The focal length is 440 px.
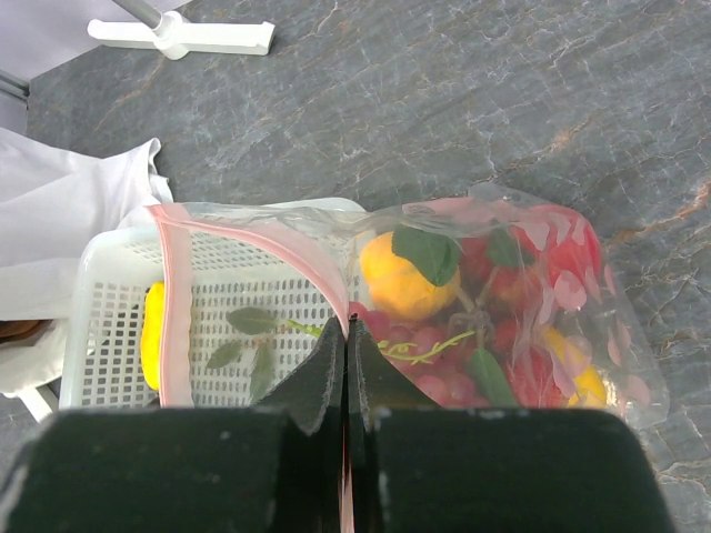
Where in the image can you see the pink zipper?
(169, 300)

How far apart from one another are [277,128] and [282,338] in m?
0.249

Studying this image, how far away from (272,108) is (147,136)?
21.7 cm

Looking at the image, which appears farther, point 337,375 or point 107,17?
point 107,17

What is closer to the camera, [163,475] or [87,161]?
[163,475]

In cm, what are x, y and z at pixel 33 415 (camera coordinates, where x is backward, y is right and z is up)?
(-59.3, -44.1, -20.5)

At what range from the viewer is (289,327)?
45.2 centimetres

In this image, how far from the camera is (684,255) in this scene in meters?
0.328

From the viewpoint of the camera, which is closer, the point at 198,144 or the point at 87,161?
the point at 198,144

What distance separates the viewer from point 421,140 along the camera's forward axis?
1.430 ft

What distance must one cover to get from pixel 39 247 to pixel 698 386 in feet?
2.202

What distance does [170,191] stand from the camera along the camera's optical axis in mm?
577

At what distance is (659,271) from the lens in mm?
333

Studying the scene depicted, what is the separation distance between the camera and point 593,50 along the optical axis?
1.245 feet

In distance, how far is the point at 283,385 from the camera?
8.9 centimetres

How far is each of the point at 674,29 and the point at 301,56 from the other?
0.371 metres

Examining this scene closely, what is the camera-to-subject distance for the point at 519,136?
0.395m

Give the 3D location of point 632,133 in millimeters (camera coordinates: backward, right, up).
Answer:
(-356, 231, 111)
